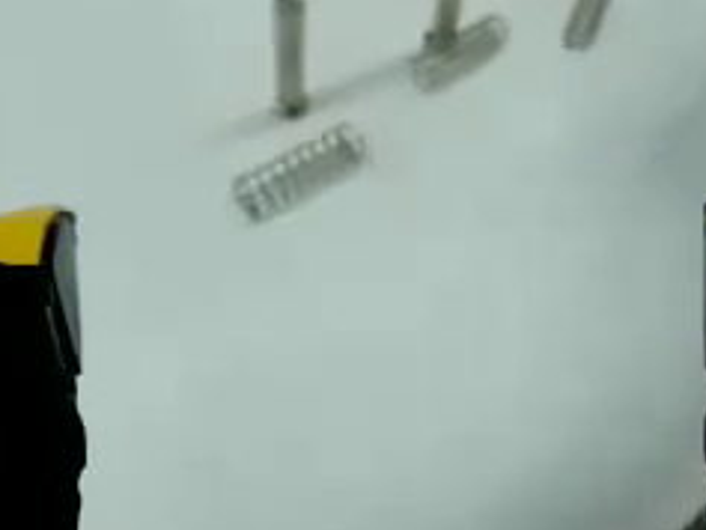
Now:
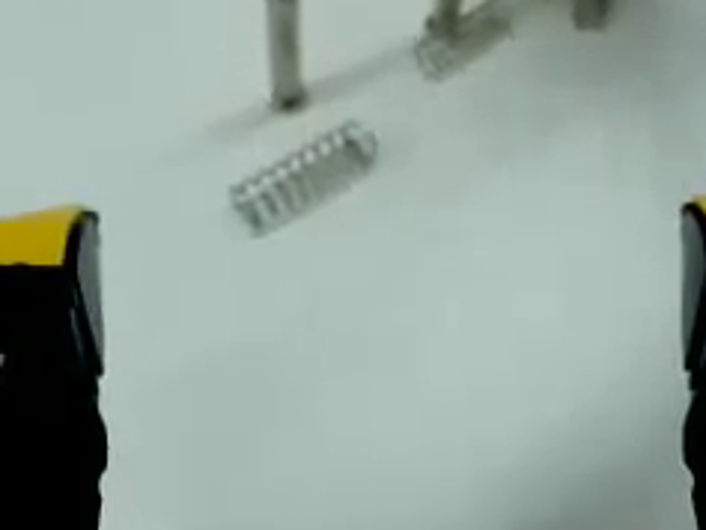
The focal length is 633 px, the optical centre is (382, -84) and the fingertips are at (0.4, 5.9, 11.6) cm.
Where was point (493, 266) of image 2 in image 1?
[477, 263]
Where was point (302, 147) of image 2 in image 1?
[299, 145]
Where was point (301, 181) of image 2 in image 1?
[297, 176]
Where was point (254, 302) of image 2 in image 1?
[251, 287]
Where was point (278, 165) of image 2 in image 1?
[277, 160]
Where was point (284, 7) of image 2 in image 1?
[290, 22]
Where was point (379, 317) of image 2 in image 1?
[368, 304]
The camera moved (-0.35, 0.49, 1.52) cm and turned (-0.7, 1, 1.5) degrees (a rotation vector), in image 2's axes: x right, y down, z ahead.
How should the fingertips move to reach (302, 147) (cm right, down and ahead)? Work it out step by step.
Same point in image 1: (299, 145)
Lens distortion: small
With the camera's turn undone = (299, 145) rotated by (0.7, -1, -1.5) degrees = (294, 139)
Shift in x = 294 - 302 = -8 px, too small to triangulate
Estimated depth: about 20.3 cm
Right of the camera: about -2.7 cm
Down from the camera: about 7.8 cm
From the fingertips = (right, down, depth) - fingertips = (-2.7, 7.8, 20.3) - (0.4, 5.9, 11.6) = (-3.1, 1.9, 8.7) cm
Between the fingers? no
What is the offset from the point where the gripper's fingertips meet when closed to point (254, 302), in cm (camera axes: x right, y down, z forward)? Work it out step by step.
Same point in image 1: (251, 287)
Lens distortion: too large to triangulate
Estimated depth: about 16.3 cm
Right of the camera: about -3.9 cm
Down from the camera: about 11.7 cm
From the fingertips = (right, down, depth) - fingertips = (-3.9, 11.7, 16.3) - (0.4, 5.9, 11.6) = (-4.3, 5.8, 4.7) cm
Between the fingers? no
